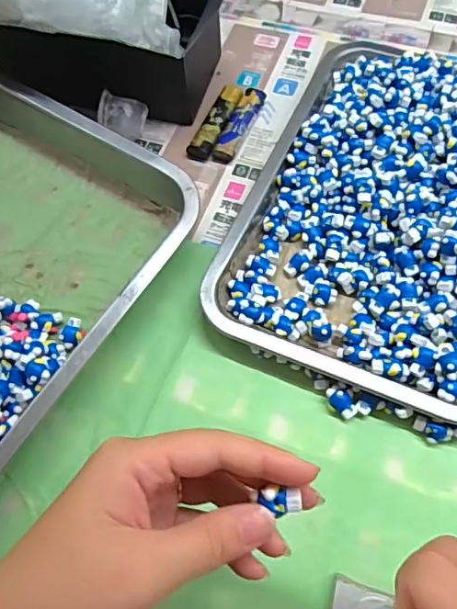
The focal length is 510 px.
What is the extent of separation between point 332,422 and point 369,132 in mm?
223

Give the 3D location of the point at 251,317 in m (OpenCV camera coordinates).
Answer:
(0.015, 0.009, 0.344)

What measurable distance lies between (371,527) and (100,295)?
0.239m

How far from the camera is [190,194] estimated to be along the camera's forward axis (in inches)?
14.67

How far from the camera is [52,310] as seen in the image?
37.6cm

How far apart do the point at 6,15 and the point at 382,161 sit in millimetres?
303

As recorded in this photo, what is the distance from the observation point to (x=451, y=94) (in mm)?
401

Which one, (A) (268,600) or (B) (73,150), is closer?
(A) (268,600)

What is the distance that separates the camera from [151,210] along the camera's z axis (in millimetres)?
412

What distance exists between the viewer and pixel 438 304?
0.332m

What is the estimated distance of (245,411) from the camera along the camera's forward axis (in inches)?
13.16

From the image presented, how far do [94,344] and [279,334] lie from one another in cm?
12.1

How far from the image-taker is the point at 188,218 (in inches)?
14.32

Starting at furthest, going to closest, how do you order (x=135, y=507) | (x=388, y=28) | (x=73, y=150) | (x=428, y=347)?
(x=388, y=28) → (x=73, y=150) → (x=428, y=347) → (x=135, y=507)

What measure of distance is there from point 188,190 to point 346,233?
0.391ft

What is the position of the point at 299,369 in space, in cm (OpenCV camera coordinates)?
(4.7, 4.3, 34.0)

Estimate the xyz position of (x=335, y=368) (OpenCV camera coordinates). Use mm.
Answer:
(70, 42, 334)

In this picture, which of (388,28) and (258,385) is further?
(388,28)

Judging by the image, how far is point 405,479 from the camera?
31.0 cm

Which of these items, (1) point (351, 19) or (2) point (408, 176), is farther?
(1) point (351, 19)

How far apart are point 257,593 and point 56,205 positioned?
31.4cm

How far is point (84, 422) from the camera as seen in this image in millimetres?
340

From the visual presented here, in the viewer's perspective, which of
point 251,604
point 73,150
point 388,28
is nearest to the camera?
point 251,604
